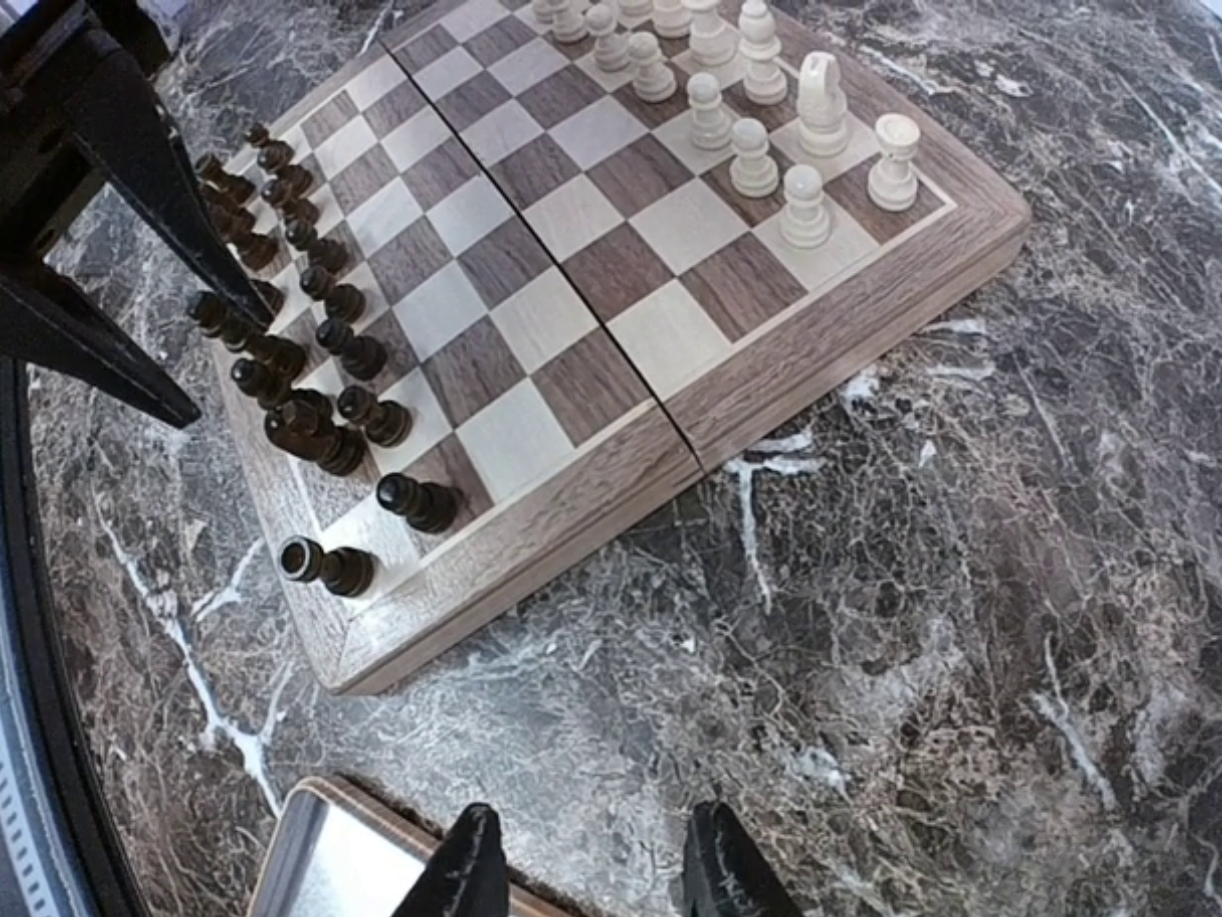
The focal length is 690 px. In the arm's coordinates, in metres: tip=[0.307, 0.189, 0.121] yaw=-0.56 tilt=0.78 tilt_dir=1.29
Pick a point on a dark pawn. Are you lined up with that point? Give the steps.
Dark pawn: at (431, 503)
Where the gripper would land if lowered vertically: (692, 759)
Offset right in the picture ≈ -0.071 m
Offset up in the picture ≈ 0.076 m
Picture right, in the arm's axes = (cos(yaw), sin(yaw)) = (cos(-0.56), sin(-0.56)) = (0.847, -0.531)
Picture up, in the arm's axes = (-sin(yaw), cos(yaw)) = (0.531, 0.847)
Move = offset right × picture right + offset up × picture up = -0.071 × (0.847, -0.531) + 0.076 × (0.531, 0.847) = (-0.020, 0.102) m
Goal = tip + move = (0.307, 0.189) + (-0.020, 0.102) = (0.287, 0.291) m
Distance to move = √((-0.020)² + 0.102²) = 0.104 m
Lined up (within 0.02 m)? 0.104 ≥ 0.02, so no
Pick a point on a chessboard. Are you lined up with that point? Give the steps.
Chessboard: at (599, 320)
Where the gripper would land if lowered vertically: (692, 759)
Offset right in the picture ≈ -0.021 m
Offset up in the picture ≈ 0.135 m
Picture right, in the arm's axes = (cos(yaw), sin(yaw)) = (cos(-0.56), sin(-0.56)) = (0.847, -0.531)
Picture up, in the arm's axes = (-sin(yaw), cos(yaw)) = (0.531, 0.847)
Move = offset right × picture right + offset up × picture up = -0.021 × (0.847, -0.531) + 0.135 × (0.531, 0.847) = (0.054, 0.125) m
Goal = tip + move = (0.307, 0.189) + (0.054, 0.125) = (0.361, 0.314) m
Distance to move = √(0.054² + 0.125²) = 0.136 m
Lined up (within 0.02 m)? 0.136 ≥ 0.02, so no
